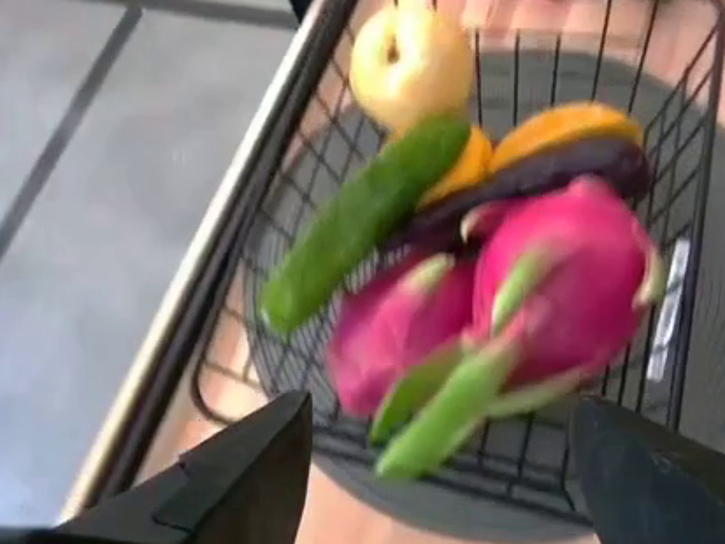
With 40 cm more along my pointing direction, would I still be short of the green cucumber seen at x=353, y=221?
nope
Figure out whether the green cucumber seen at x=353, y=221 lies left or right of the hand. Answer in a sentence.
To bring the tool in line with the green cucumber seen at x=353, y=221, nudge it left.
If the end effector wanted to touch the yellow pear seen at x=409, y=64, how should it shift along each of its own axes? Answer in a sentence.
Using the gripper's own axes, the move from the fingertips to the yellow pear seen at x=409, y=64 is 0.6 cm left, 8.3 cm up and 25.6 cm forward.
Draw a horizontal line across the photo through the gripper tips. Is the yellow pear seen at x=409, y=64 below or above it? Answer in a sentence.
The yellow pear seen at x=409, y=64 appears above the gripper tips in the photo.
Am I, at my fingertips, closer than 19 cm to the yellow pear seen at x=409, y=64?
nope
